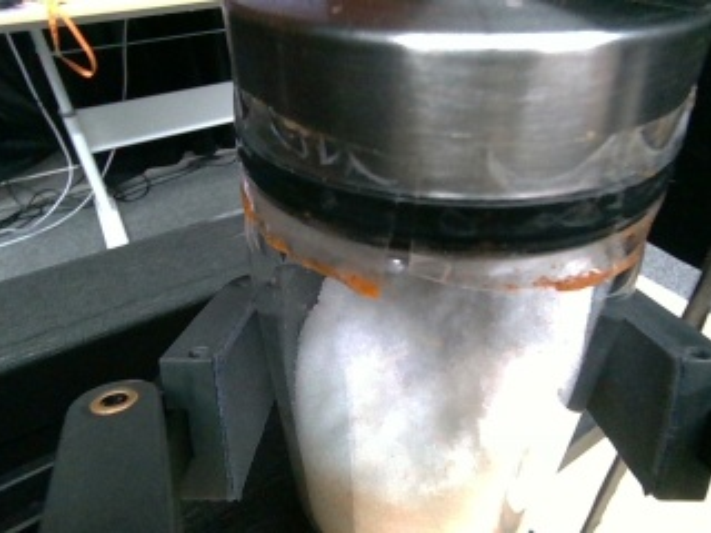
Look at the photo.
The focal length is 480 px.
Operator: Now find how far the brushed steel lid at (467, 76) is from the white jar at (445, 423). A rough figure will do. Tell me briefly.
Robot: Looks like 5 cm.
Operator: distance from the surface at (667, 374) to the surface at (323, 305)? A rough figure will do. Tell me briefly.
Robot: Straight line: 5 cm.
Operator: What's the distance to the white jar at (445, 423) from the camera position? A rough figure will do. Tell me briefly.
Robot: It's 7 cm away.
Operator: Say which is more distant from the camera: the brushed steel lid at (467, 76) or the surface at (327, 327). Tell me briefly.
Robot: The farther one is the surface at (327, 327).
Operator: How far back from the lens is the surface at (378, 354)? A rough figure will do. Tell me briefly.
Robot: About 6 cm.
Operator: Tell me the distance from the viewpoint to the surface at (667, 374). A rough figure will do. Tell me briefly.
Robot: It's about 7 cm away.
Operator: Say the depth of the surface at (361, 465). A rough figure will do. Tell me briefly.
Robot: Around 7 cm.
